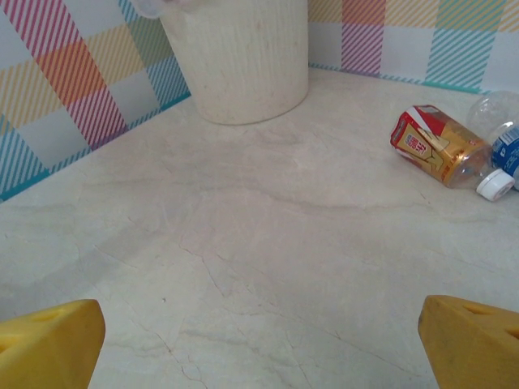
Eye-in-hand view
[INFO] the blue label at (x=505, y=156) L/R of the fingertips: Right.
[INFO] remaining fingertip advance to the blue label at (x=505, y=156): 243 mm.
